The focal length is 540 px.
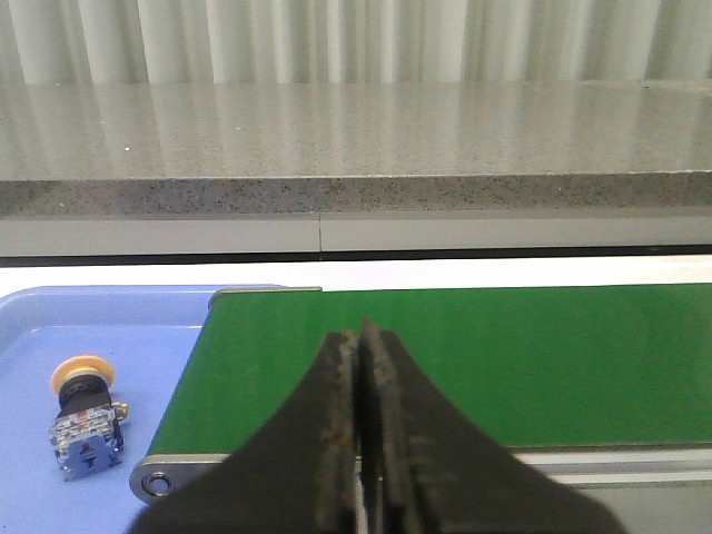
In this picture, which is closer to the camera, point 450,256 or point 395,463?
point 395,463

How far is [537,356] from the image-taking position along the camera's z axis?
1.057 feet

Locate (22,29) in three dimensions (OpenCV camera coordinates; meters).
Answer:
(-0.617, -0.393, 1.014)

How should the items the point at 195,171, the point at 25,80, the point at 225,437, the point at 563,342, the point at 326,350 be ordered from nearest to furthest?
the point at 326,350 → the point at 225,437 → the point at 563,342 → the point at 195,171 → the point at 25,80

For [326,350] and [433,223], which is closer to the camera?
[326,350]

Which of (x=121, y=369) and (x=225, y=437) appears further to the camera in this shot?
(x=121, y=369)

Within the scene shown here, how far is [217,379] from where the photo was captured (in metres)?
0.309

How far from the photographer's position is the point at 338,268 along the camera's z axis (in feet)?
1.886

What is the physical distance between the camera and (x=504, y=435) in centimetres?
26.5

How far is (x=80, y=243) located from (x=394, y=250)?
1.097ft

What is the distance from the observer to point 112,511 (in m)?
0.309

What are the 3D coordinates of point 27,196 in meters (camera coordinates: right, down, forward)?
(-0.331, -0.046, 0.553)

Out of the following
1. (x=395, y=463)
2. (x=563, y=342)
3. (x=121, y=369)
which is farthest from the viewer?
(x=121, y=369)

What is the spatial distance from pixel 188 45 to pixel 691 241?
90.2 cm

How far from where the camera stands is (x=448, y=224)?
1.910 ft

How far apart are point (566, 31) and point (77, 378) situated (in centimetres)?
98.9

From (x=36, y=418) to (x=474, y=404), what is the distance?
29.7 cm

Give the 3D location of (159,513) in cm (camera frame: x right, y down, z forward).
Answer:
(-2.0, 2.7, 5.6)

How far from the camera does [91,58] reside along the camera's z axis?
1046 millimetres

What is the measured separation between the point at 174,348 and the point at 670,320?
0.363 meters

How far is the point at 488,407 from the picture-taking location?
283mm

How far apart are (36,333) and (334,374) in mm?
457

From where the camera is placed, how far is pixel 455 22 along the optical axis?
100.1cm
